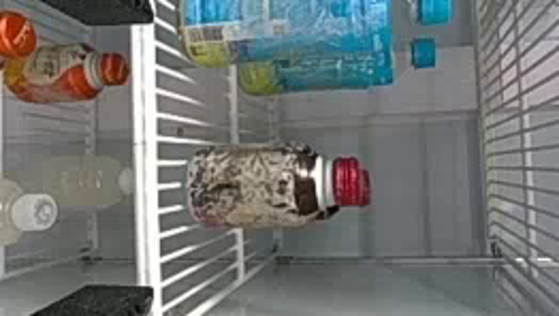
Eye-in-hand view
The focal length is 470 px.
Of pixel (22, 267) and pixel (139, 171), the one farther from the camera is pixel (22, 267).
The distance between the camera and pixel (284, 13) comes out to 13.5 inches.
The estimated depth of pixel (470, 197) from the camera is 23.3 inches.
The distance from the camera to pixel (308, 188) is 13.3 inches.
The distance from the camera to pixel (506, 163) is 22.0 inches.
Pixel (481, 274) appears at a camera distance of 19.3 inches.
